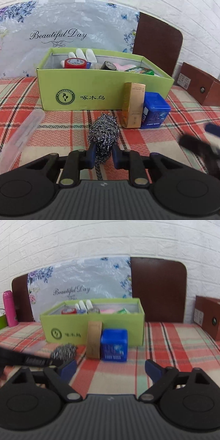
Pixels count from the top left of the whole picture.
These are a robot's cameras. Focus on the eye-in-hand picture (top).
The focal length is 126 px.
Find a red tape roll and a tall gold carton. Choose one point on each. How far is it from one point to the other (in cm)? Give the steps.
Red tape roll: at (75, 63), depth ≈ 23.2 cm
Tall gold carton: at (133, 104), depth ≈ 21.5 cm
Gap in the image plane ≈ 13.8 cm
Depth gap = 23.2 - 21.5 = 1.7 cm
Total distance = sqrt(gap in the image plane^2 + depth gap^2) = sqrt(13.8^2 + 1.7^2) = 13.9 cm
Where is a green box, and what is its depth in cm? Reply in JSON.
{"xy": [88, 87], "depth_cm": 21.7}
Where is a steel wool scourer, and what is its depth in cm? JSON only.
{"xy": [103, 135], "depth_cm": 15.6}
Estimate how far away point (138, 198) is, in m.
0.047
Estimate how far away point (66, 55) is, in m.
0.305
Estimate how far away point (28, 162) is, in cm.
14.6
